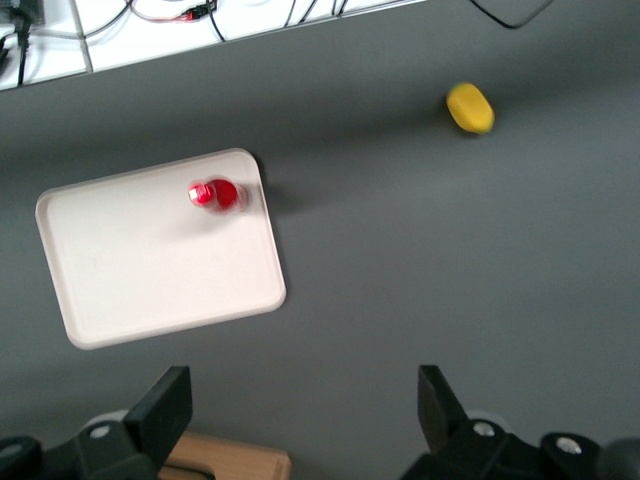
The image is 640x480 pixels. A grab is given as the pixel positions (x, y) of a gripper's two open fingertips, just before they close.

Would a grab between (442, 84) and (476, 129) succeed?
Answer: No

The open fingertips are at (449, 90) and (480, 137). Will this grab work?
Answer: Yes

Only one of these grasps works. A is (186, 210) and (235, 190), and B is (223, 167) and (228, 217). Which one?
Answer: A

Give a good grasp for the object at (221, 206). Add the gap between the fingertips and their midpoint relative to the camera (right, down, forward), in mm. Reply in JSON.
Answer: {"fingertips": [[209, 217], [214, 173]], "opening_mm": 59, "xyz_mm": [-148, -59, 509]}

